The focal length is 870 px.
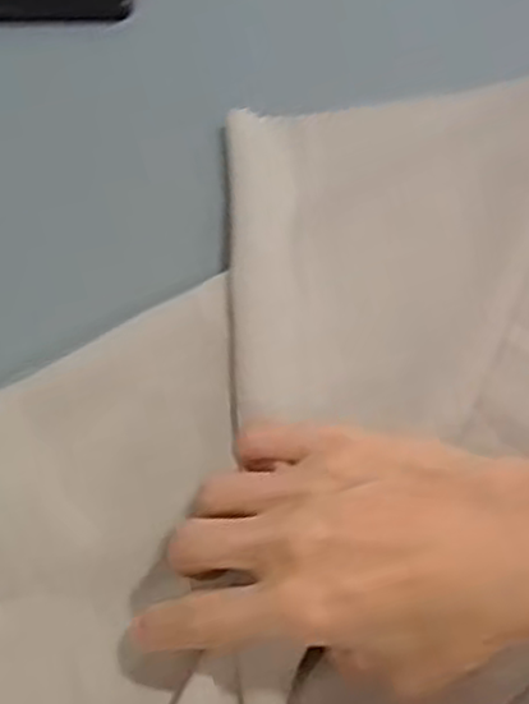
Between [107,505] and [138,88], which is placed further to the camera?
[138,88]

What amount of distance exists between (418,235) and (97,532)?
0.200m

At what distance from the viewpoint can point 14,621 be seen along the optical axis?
37.7cm

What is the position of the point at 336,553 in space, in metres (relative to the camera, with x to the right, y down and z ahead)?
(0.025, 0.068, 0.296)

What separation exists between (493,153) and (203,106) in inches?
8.42

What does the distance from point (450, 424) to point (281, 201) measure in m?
0.134

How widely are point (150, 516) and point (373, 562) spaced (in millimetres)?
130

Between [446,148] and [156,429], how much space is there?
19.7 cm

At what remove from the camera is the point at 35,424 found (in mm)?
391

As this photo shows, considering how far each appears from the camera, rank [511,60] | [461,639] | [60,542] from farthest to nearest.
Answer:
[511,60] → [60,542] → [461,639]

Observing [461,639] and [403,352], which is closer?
[461,639]

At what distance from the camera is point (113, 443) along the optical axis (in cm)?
39.1

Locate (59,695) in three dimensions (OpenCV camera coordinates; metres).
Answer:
(-0.084, 0.142, 0.368)

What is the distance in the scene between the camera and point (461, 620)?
0.281 meters

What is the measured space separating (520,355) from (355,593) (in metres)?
0.156

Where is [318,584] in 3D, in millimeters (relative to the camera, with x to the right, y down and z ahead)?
(18, 78, 295)

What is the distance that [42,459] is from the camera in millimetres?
390

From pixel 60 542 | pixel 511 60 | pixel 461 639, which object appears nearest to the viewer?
pixel 461 639

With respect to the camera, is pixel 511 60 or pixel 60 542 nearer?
pixel 60 542

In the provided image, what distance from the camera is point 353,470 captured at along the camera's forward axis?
1.029ft

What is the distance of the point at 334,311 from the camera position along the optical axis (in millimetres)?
400

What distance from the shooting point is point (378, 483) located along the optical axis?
1.002 feet

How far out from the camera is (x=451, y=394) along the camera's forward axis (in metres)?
0.390
